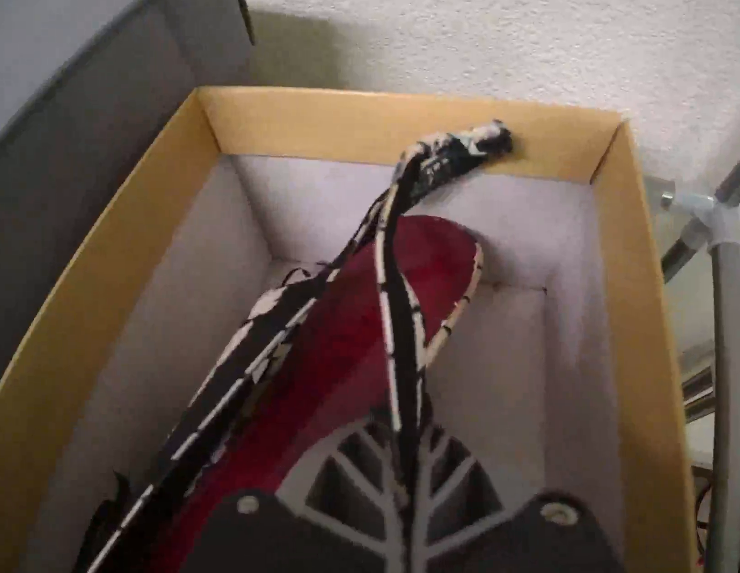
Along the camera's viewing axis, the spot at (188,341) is 17.5 centimetres out.
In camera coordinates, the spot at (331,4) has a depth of 21.7 centimetres.
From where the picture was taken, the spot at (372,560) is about 6.4 centimetres away.
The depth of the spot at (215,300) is 19.1 centimetres.
